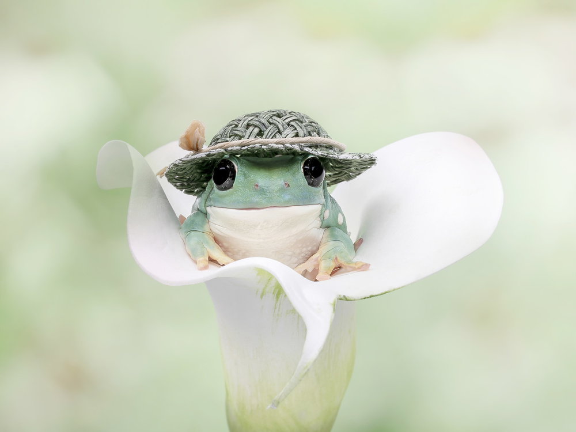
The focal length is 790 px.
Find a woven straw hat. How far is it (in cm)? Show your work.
Position in the image: (262, 144)
Edge pixels: (159, 173), (375, 156)
Apparent size = √((375 - 159)² + (173 - 156)²) = 217 px
Physical size ≈ 5.6 cm
Distance = focal length × physical size / apparent size = 790 × 5.6 / 217 = 20.4 cm
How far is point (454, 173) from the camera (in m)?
0.207
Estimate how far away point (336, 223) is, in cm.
21.1
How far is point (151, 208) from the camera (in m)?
0.201
